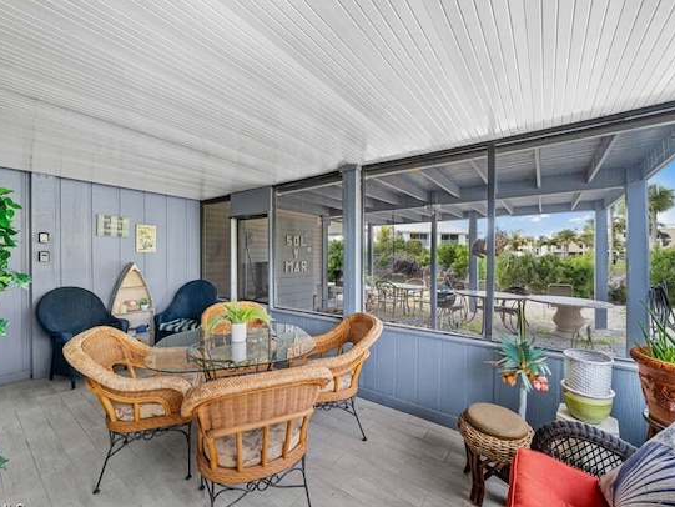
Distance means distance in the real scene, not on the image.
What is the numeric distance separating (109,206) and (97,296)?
131cm

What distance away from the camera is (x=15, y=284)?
70.4 inches

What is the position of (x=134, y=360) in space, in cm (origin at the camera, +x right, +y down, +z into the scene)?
(-174, 92, 256)

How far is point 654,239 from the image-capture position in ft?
7.37

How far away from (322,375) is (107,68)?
2071mm

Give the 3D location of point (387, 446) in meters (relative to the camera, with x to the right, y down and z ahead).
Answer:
(0.41, 1.58, 2.40)

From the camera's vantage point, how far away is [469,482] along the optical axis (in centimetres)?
201

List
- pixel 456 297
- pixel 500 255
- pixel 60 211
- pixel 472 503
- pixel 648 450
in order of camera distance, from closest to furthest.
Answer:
pixel 648 450 → pixel 472 503 → pixel 500 255 → pixel 456 297 → pixel 60 211

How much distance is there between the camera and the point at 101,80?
1.81 metres

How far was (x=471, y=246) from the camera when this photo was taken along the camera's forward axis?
311 cm

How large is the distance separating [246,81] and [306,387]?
5.91 feet

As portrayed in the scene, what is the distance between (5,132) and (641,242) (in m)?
5.42

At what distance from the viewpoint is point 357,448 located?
2.37 metres

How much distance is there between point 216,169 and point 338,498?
3.47 meters

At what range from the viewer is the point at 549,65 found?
1592 millimetres

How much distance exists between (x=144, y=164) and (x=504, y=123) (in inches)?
147

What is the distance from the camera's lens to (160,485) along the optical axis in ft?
6.53

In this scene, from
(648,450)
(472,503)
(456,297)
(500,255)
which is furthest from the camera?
(456,297)

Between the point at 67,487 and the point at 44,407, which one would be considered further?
the point at 44,407

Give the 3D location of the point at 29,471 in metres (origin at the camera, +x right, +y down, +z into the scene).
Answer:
(-2.17, 1.54, 2.11)

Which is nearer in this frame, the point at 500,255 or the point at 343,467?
the point at 343,467

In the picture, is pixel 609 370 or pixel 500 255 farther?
pixel 500 255

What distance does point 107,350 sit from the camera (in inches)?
93.4
